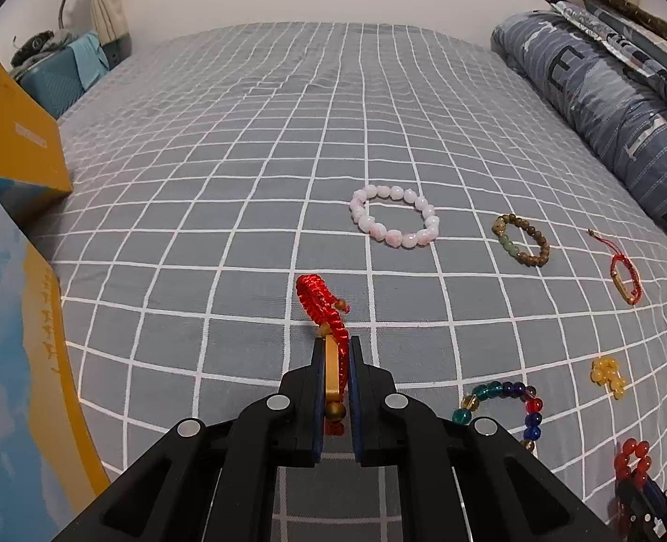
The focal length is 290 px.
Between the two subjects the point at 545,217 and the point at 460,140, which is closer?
the point at 545,217

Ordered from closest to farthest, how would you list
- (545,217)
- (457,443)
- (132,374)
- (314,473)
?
(457,443) → (314,473) → (132,374) → (545,217)

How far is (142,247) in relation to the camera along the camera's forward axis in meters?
0.194

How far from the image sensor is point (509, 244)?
0.675 ft

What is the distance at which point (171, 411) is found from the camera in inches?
5.07

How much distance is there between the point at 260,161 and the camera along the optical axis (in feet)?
0.890

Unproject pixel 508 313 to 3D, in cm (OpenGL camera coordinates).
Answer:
(12.2, -2.9, -17.2)

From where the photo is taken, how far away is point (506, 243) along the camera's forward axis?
20.8cm

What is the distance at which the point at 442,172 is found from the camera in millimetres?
274

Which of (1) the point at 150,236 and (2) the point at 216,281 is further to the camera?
(1) the point at 150,236

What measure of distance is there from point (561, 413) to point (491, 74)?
2.840 ft

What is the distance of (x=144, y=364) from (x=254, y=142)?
10.23 inches

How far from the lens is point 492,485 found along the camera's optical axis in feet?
0.132

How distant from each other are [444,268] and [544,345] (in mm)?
95

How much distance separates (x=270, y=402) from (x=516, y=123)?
0.613 meters

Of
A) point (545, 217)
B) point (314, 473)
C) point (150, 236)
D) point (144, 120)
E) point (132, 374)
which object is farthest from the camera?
point (144, 120)

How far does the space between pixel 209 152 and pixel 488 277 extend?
304mm

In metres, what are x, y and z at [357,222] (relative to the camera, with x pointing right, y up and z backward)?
(0.018, 0.036, -0.212)

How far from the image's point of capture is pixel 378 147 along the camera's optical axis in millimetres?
299

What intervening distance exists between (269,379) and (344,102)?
1.327 ft

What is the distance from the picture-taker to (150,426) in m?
0.122

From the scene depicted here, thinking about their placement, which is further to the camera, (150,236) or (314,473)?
(150,236)

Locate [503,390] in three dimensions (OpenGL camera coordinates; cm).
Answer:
(10.2, -7.1, -13.9)
